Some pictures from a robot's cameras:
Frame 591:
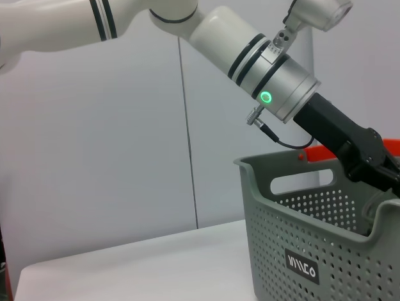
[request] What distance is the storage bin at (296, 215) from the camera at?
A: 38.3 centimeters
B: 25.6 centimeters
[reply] A: 38.3 centimeters
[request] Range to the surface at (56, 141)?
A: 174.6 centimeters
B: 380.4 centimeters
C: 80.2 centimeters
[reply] C: 80.2 centimeters
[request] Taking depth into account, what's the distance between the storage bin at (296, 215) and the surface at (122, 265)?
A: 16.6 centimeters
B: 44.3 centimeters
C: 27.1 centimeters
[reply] B: 44.3 centimeters
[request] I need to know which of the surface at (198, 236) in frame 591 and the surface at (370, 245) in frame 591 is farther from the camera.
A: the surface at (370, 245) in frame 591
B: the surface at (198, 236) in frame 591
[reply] B: the surface at (198, 236) in frame 591
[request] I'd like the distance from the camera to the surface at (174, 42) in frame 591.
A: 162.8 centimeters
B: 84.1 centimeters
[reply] B: 84.1 centimeters
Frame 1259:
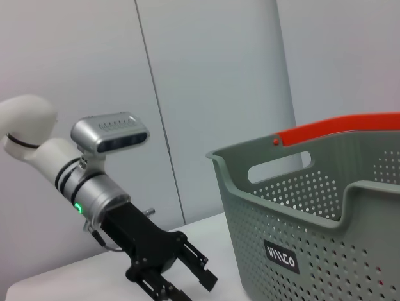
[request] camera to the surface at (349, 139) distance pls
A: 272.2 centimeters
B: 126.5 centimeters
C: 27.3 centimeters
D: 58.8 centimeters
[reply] D: 58.8 centimeters
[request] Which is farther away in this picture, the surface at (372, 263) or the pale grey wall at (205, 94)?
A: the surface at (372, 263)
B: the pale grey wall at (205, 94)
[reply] B: the pale grey wall at (205, 94)
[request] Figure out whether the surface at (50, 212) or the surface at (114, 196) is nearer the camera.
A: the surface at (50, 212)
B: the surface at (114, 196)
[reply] B: the surface at (114, 196)
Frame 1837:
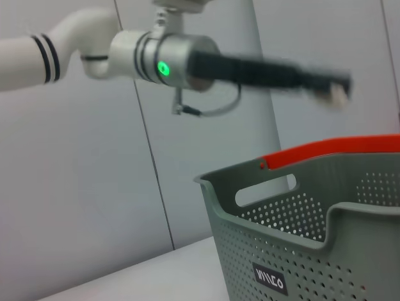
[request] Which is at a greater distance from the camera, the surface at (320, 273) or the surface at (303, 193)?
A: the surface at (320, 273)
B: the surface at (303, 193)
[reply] B: the surface at (303, 193)
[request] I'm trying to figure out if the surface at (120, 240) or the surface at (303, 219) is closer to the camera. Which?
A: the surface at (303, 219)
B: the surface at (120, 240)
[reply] A: the surface at (303, 219)
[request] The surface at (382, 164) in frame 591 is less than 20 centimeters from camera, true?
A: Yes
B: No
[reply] B: No
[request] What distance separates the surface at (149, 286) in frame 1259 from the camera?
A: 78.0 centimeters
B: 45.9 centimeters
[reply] B: 45.9 centimeters
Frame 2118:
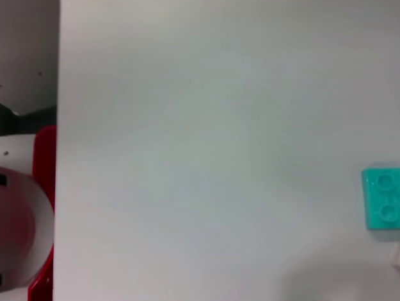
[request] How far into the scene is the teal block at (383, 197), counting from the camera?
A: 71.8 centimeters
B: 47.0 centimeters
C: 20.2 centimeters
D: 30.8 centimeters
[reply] C: 20.2 centimeters
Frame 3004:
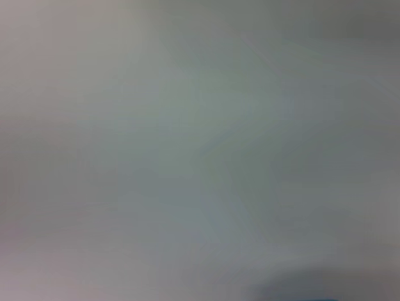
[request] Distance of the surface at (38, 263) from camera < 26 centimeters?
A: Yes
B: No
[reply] A: Yes
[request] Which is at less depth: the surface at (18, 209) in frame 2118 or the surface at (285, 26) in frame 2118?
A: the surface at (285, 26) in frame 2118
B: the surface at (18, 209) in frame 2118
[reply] A: the surface at (285, 26) in frame 2118
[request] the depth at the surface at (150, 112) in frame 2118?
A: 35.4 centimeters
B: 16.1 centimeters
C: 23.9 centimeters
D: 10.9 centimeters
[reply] C: 23.9 centimeters
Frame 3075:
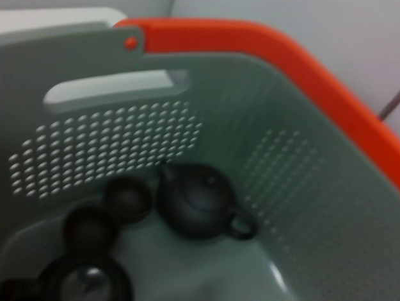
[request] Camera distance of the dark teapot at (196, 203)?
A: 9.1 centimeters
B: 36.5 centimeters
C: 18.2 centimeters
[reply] B: 36.5 centimeters
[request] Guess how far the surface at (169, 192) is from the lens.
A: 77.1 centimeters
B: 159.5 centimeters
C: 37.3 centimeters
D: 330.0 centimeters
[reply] C: 37.3 centimeters
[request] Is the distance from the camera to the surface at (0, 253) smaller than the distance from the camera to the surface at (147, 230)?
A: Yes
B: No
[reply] A: Yes
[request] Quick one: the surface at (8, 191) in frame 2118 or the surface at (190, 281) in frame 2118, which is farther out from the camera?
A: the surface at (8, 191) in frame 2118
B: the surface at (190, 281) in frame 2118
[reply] A: the surface at (8, 191) in frame 2118
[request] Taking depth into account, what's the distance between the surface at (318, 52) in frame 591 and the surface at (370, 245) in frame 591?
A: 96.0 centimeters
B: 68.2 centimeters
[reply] B: 68.2 centimeters
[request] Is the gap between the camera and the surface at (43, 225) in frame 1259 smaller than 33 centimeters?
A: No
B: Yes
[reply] A: No
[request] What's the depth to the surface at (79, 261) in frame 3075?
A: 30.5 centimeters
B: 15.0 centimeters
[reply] A: 30.5 centimeters
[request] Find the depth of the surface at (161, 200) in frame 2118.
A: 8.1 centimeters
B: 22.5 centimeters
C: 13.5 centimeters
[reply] B: 22.5 centimeters
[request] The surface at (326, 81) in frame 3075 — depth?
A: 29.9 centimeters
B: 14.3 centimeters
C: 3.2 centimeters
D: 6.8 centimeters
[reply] A: 29.9 centimeters
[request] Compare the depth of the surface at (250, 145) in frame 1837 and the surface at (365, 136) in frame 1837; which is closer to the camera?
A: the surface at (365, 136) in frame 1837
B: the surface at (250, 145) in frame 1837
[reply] A: the surface at (365, 136) in frame 1837
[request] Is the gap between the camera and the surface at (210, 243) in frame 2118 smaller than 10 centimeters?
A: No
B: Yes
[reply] A: No
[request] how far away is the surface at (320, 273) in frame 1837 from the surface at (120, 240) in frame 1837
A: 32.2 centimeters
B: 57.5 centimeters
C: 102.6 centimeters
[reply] B: 57.5 centimeters
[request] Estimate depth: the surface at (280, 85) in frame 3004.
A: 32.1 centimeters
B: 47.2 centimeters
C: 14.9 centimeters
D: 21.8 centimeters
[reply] D: 21.8 centimeters
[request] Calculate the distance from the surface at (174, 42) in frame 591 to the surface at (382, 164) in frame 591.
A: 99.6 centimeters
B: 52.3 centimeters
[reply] B: 52.3 centimeters
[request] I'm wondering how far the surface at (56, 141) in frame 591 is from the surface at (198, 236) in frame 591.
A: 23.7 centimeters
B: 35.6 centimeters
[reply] B: 35.6 centimeters
